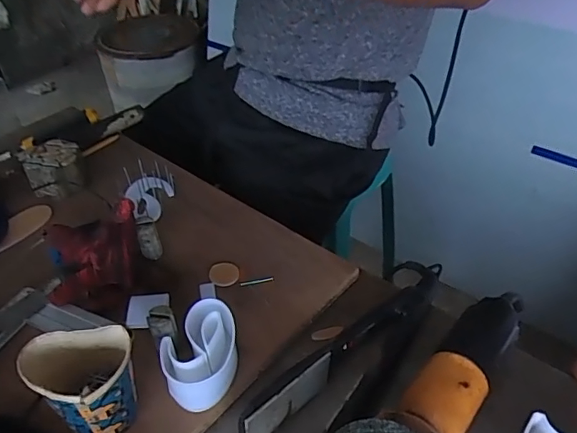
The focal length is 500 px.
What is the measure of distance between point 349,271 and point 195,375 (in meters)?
0.213

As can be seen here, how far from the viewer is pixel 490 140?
1.229 m

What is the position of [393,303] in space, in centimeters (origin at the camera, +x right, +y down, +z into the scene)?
(10.9, 9.2, 52.2)

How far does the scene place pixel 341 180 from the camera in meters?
0.742

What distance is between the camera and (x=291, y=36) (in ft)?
2.222

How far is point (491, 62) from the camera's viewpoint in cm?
109.2

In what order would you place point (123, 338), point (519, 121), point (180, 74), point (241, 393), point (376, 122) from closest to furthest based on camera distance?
point (123, 338) < point (241, 393) < point (376, 122) < point (519, 121) < point (180, 74)

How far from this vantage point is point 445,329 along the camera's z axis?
1.697 feet

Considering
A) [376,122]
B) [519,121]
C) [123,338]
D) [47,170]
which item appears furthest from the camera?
[519,121]

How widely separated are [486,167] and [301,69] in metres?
0.751

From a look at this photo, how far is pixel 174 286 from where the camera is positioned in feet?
1.778

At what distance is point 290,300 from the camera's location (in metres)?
0.541

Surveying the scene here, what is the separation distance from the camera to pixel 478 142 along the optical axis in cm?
122.3

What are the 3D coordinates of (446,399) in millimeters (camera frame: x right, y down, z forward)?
(128, 148, 403)

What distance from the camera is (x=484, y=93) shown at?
114.0 centimetres

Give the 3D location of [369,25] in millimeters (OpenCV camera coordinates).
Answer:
(107, -252, 663)

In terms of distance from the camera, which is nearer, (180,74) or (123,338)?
(123,338)

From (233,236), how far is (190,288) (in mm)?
94

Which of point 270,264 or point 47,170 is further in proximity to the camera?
point 47,170

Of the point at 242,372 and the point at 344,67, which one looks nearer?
the point at 242,372

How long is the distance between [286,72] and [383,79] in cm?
13.9

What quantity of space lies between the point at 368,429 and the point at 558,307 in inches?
50.26

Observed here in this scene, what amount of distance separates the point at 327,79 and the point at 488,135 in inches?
26.46
